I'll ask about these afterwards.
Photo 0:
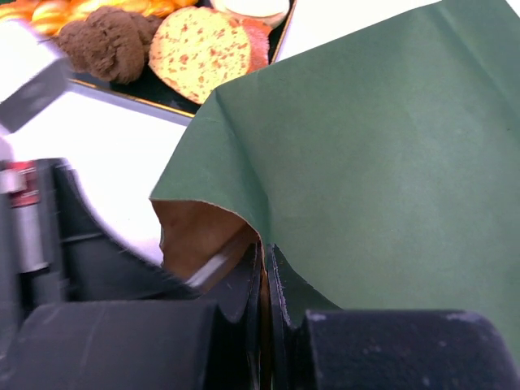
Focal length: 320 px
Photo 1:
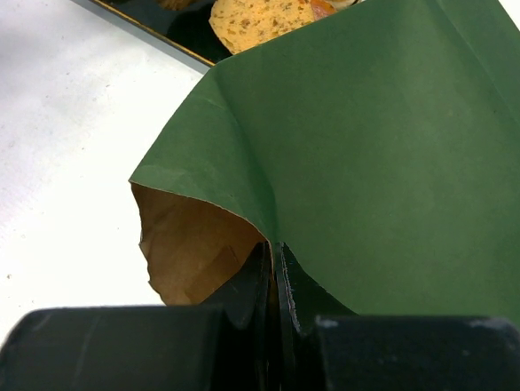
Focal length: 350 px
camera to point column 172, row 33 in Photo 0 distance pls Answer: 29.6 cm
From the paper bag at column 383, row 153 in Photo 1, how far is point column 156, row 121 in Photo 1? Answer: 24.2 cm
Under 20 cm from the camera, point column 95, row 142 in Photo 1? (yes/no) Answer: no
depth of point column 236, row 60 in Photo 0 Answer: 27.4 cm
